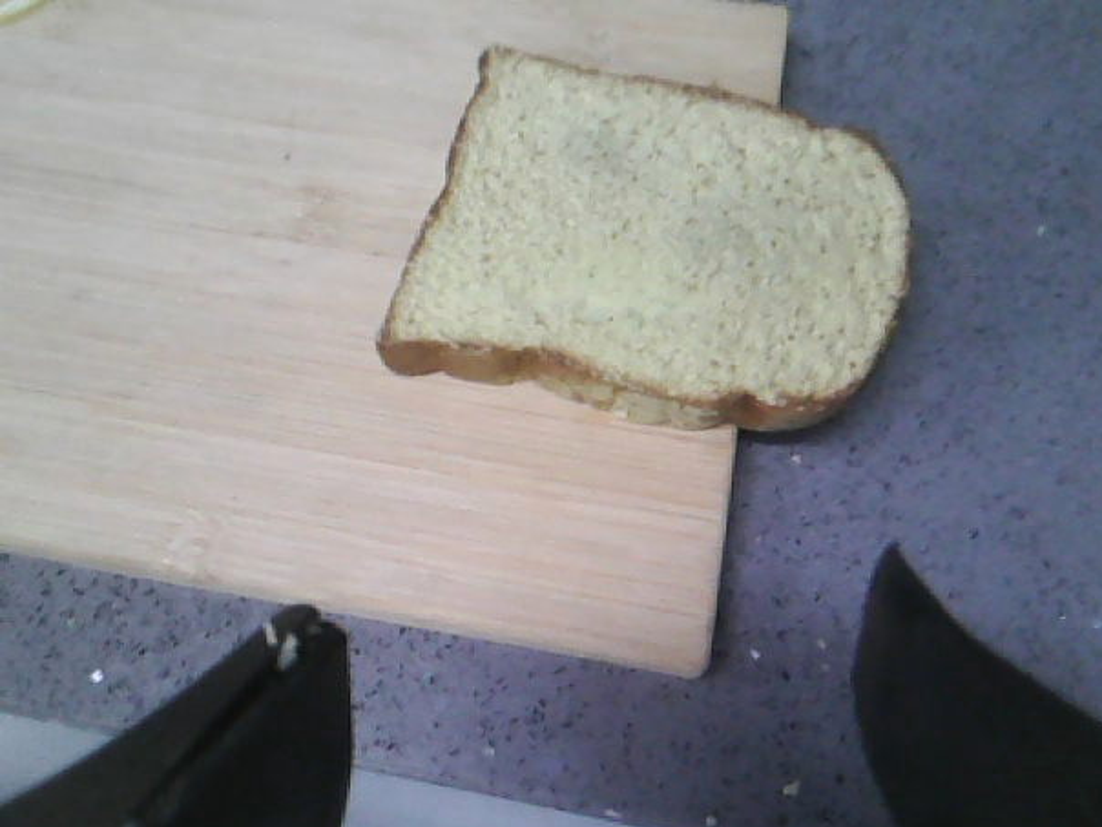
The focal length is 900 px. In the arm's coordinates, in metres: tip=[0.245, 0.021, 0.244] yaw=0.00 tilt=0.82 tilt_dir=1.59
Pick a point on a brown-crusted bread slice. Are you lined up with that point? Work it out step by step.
Brown-crusted bread slice: at (670, 254)
Where the gripper would land if lowered straight down: (611, 767)
Gap right in the picture ≈ 0.021 m
Gap up in the picture ≈ 0.136 m
Picture right, in the arm's axes = (cos(yaw), sin(yaw)) = (cos(0.00), sin(0.00)) = (1.000, 0.000)
Picture up, in the arm's axes = (-sin(yaw), cos(yaw)) = (0.000, 1.000)
Move = gap right · picture right + gap up · picture up = 0.021 · (1.000, 0.000) + 0.136 · (0.000, 1.000) = (0.021, 0.136) m
Target = tip + move = (0.245, 0.021) + (0.021, 0.136) = (0.266, 0.157) m
Distance to move = √(0.021² + 0.136²) = 0.138 m
Lined up (within 0.02 m)? 0.138 ≥ 0.02, so no
